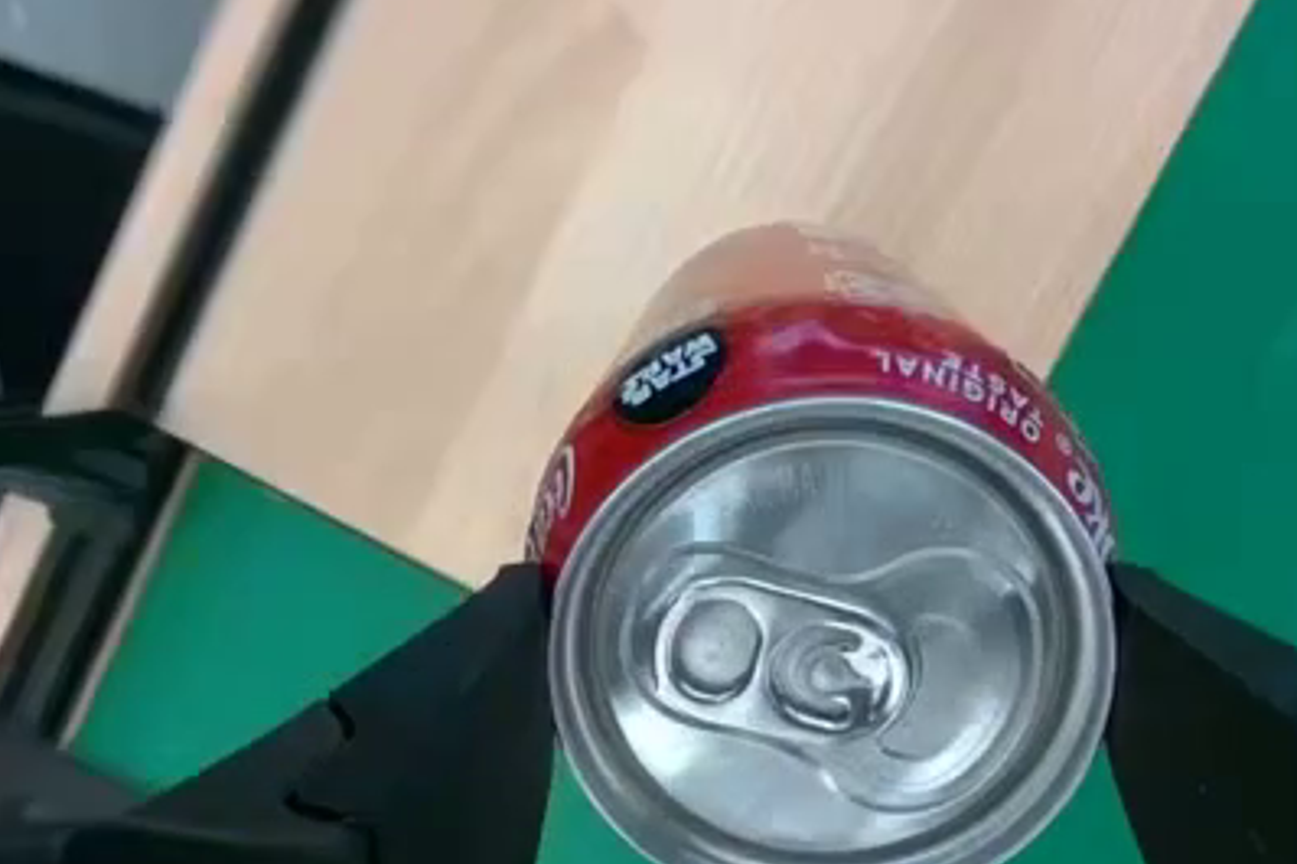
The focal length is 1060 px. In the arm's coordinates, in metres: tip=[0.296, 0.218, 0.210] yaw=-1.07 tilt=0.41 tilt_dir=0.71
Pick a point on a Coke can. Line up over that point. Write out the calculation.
Coke can: at (819, 539)
Spot straight below the gripper: (827, 617)
Gap right in the image: about -0.001 m
Gap up in the image: about 0.009 m
Image right, in the arm's axes = (cos(yaw), sin(yaw)) = (cos(-1.07), sin(-1.07)) = (0.480, -0.877)
Image up, in the arm's axes = (-sin(yaw), cos(yaw)) = (0.877, 0.480)
Move = gap right * image right + gap up * image up = -0.001 * (0.480, -0.877) + 0.009 * (0.877, 0.480) = (0.007, 0.005) m
New position = tip + move = (0.296, 0.218) + (0.007, 0.005) = (0.303, 0.223) m
Distance to move = sqrt(0.007^2 + 0.005^2) = 0.009 m
Lined up before moving (within 0.02 m)? 0.009 < 0.02, so yes
